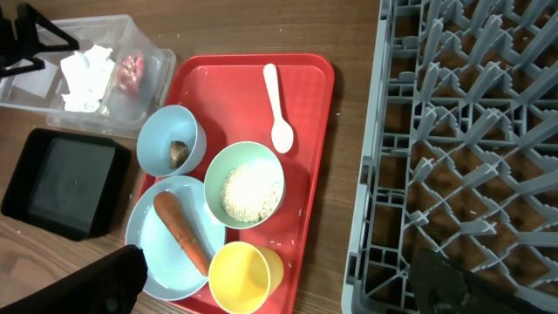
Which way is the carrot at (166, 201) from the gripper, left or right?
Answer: Left.
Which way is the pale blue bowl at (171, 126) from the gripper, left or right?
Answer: Left.
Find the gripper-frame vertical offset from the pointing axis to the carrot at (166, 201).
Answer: Down by 170 mm.
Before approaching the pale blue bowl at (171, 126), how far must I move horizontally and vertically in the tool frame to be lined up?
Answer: Left by 178 mm, then down by 79 mm.
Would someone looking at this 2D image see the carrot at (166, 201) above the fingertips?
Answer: Yes.
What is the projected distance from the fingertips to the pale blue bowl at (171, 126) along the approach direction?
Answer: 378 mm.
